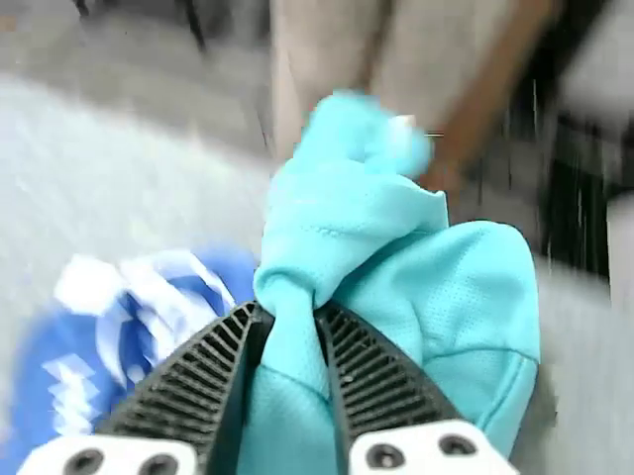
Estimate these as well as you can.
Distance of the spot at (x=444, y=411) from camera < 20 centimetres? yes
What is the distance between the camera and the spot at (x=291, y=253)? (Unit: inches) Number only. 4.9
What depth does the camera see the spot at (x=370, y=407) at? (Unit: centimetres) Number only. 8.8
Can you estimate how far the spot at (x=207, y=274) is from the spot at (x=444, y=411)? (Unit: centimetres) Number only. 28.7
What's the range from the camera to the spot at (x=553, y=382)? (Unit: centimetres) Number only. 32.1
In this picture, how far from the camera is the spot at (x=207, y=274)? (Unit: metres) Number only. 0.353
